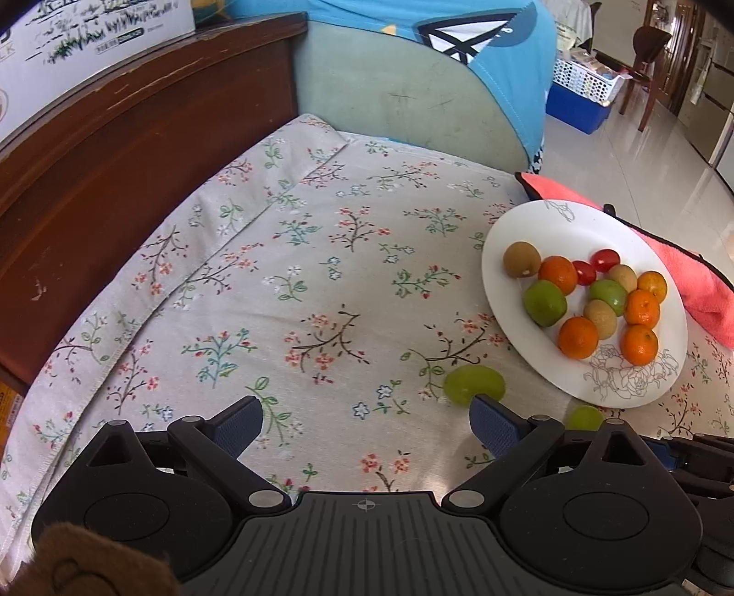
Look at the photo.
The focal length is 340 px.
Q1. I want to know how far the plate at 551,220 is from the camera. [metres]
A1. About 0.281 metres.

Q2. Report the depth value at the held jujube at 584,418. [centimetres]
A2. About 16.8 centimetres from the camera.

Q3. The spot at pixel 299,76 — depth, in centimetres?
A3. I'd estimate 36.8 centimetres.

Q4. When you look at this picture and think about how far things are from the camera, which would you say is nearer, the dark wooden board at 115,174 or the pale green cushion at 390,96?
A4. The dark wooden board is in front.

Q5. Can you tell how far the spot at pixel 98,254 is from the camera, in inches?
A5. Somewhere near 8.1 inches.

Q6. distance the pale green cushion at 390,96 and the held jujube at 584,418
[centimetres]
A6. Looks like 39.5 centimetres.

